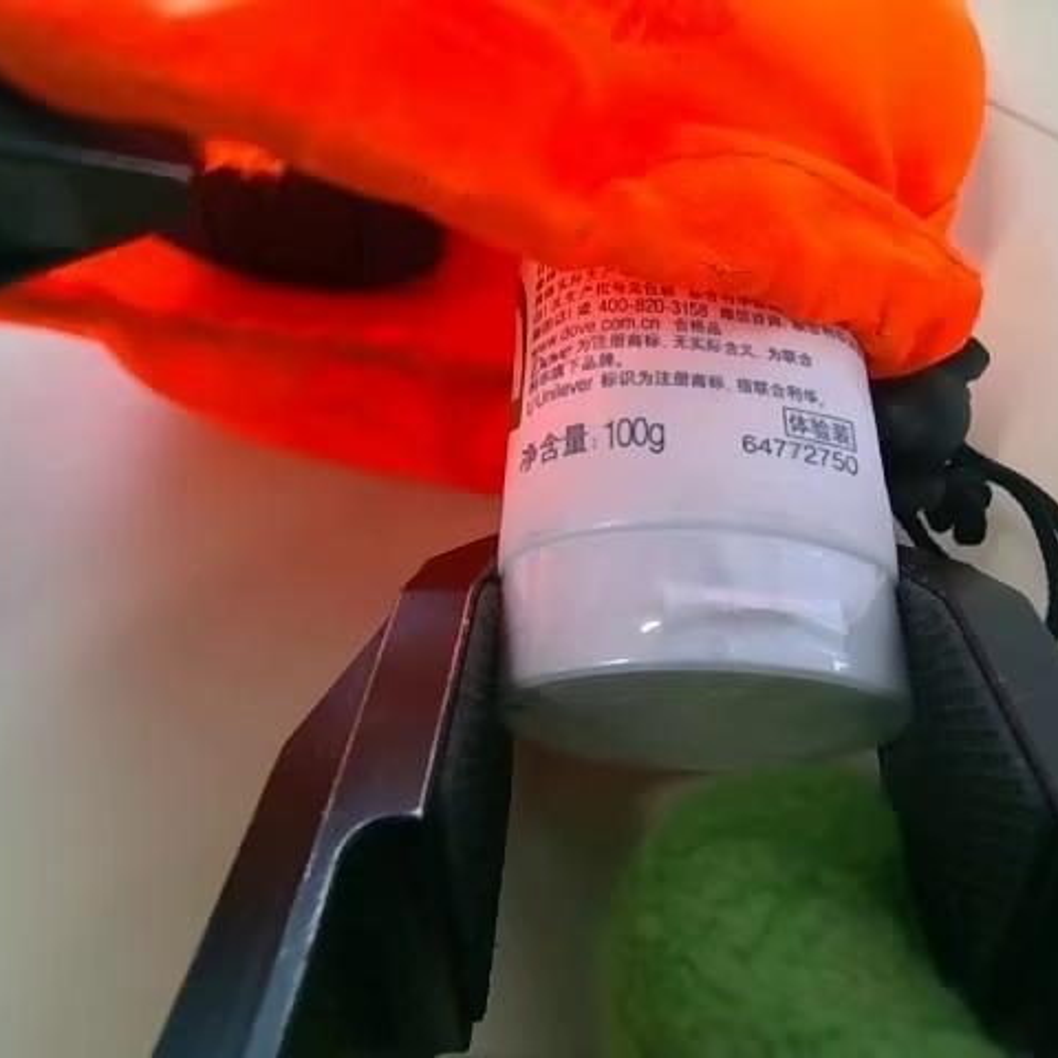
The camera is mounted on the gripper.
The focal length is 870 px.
check: width of the white tube < 0.08 m?
=> yes
How far from the camera would you say the fuzzy green charm is in m? Number only.
=> 0.076
